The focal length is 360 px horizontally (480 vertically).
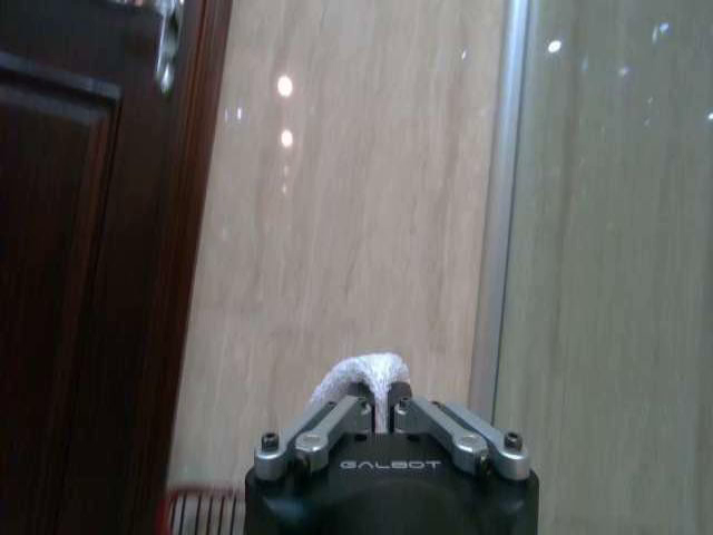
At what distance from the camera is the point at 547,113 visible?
0.745 m

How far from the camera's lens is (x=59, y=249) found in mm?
628

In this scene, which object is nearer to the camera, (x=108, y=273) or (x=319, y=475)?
(x=319, y=475)

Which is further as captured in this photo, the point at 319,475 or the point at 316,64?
the point at 316,64

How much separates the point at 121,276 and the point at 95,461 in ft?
0.803

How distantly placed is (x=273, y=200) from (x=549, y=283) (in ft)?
1.807

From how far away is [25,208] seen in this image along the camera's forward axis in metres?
0.621

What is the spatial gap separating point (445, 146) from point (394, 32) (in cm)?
18.6

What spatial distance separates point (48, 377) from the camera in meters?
0.614

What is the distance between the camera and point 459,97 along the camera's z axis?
0.700 m

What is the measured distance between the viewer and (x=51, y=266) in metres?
0.624

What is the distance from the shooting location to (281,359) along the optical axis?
595 millimetres

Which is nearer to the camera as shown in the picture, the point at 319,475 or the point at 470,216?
the point at 319,475

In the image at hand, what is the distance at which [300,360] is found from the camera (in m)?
0.601

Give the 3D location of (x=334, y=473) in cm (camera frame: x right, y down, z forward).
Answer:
(-0.9, 5.2, 12.2)

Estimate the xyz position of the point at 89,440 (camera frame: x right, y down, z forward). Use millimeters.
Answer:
(-473, 224, 619)

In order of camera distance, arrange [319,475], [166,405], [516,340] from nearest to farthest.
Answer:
[319,475]
[166,405]
[516,340]

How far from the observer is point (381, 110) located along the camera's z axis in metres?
0.663

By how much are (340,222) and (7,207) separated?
57.4cm

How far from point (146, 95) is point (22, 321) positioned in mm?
364

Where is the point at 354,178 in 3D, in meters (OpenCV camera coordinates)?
(-0.011, -0.122, 0.644)

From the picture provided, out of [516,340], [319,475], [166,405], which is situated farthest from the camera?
[516,340]

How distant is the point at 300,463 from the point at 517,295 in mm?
633
